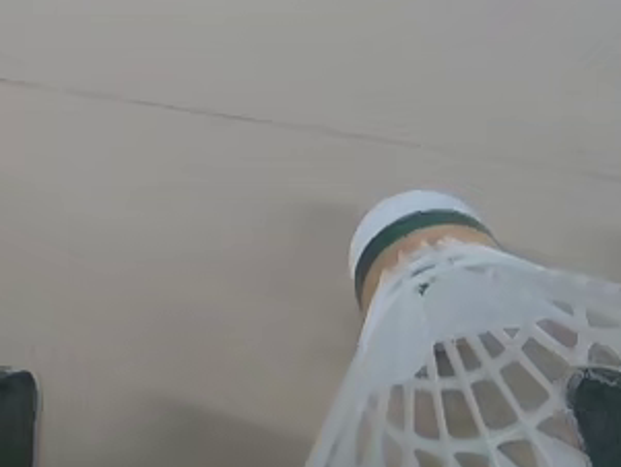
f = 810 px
Q: Which of pixel x=209, y=385 and pixel x=87, y=211 is at the front, depth-wise?
A: Pixel x=209, y=385
Q: From where the camera stands, is pixel x=549, y=184 or pixel x=609, y=304 closer?
A: Pixel x=609, y=304
Q: From where the camera stands, is pixel x=601, y=441 or pixel x=166, y=162 closer?
A: Pixel x=601, y=441
Q: What's the distance from my viewpoint to pixel x=13, y=65? Report lengths in centimeters.
A: Roughly 20.6 cm
Q: For the log: distance between pixel x=166, y=162 and pixel x=87, y=211? Report lengths in centimeters.
A: Roughly 2.4 cm
Q: For the log: distance between pixel x=549, y=184 and pixel x=209, y=385? Report lengths in centimeters.
A: Roughly 9.8 cm
